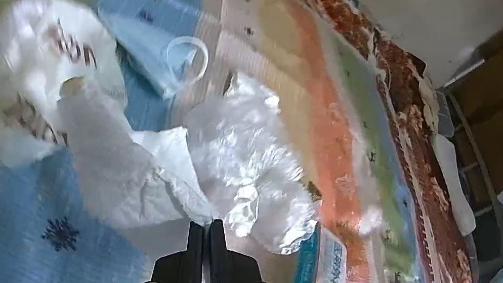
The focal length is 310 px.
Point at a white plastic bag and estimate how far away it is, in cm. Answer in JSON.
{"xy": [244, 158], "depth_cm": 21.6}
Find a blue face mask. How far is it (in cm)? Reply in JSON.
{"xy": [159, 55], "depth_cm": 24.6}
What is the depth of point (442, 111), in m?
1.061
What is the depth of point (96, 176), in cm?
12.6
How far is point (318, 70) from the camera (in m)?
0.516
